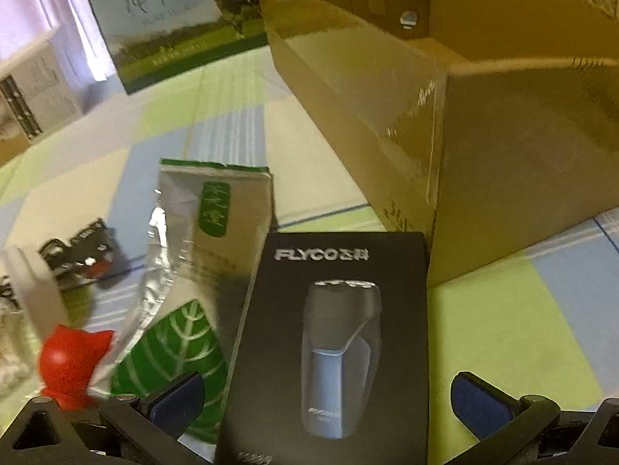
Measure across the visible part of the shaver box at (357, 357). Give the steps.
Actual span ≈ 7.6 cm
Endpoints: (236, 356), (427, 358)
Span in pixels = √((427 - 236)² + (358 - 356)²) = 191 px
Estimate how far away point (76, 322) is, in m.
0.227
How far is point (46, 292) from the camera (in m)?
0.194
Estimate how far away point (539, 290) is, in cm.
20.0
